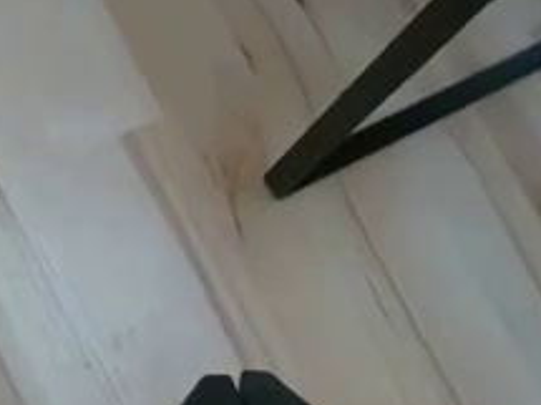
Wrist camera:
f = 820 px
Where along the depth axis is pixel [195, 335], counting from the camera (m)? 0.292 m.
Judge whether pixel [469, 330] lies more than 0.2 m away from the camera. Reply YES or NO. YES.
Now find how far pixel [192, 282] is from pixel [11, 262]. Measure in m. 0.066 m.
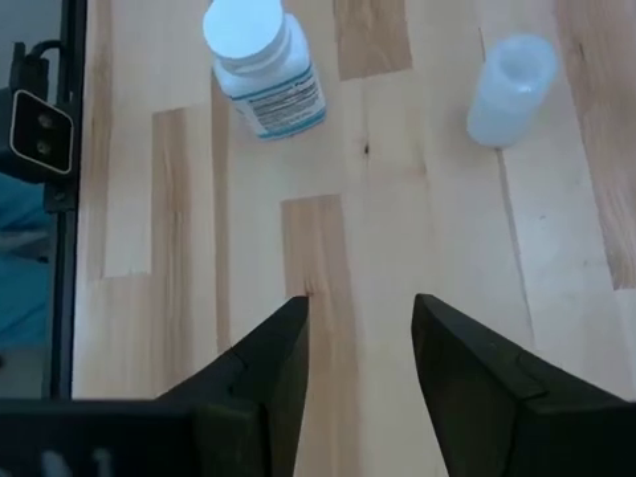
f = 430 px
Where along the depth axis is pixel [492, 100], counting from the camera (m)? 0.204 m.
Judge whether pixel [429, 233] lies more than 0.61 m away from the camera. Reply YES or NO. NO.
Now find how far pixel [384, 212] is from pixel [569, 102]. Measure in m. 0.123 m.
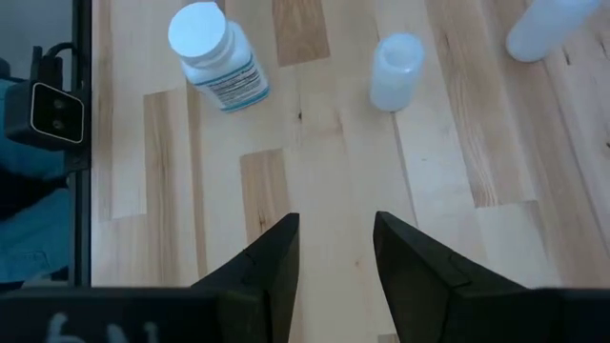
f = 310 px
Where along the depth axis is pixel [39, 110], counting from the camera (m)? 0.240 m.
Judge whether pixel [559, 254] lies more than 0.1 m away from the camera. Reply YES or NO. YES.
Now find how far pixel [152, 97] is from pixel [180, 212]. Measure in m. 0.112 m.
